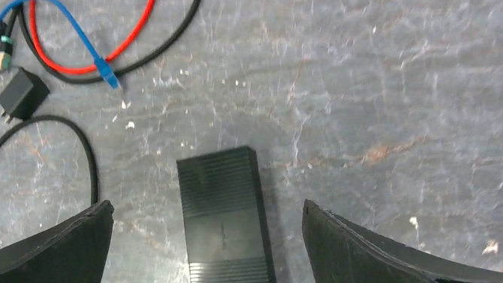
I want to know how far the small power adapter located at (26, 91) is from the camera.
Answer:
The depth of the small power adapter located at (26, 91) is 366 mm.
the depth at the black ribbed box located at (231, 269)?
Answer:
The distance from the camera to the black ribbed box located at (231, 269) is 254 mm.
So how long's the small power adapter located at (26, 91)?
Answer:
The length of the small power adapter located at (26, 91) is about 59 mm.
Does the small power adapter located at (26, 91) measure less than 90 mm from side to side? Return a boolean.
Answer:
True
